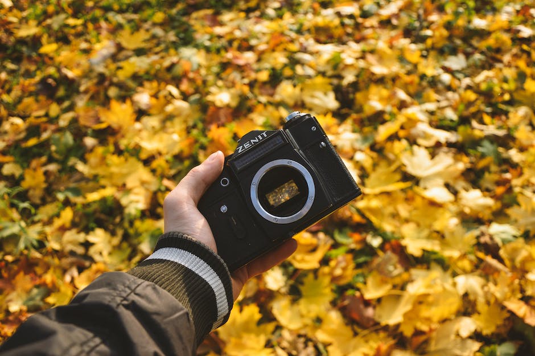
**Question:** What's the physical length of the striped knit cuff at (190, 279)? Answer in a sentence.
**Answer:** That's around 3.2 inches.

**Question:** Does the camera lens mount surpass 1.1 inches in width? Return a boolean.
**Answer:** true

**Question:** Quick check: width of the camera at (275, 188)? Tell me briefly.
**Answer:** roughly 5.2 inches

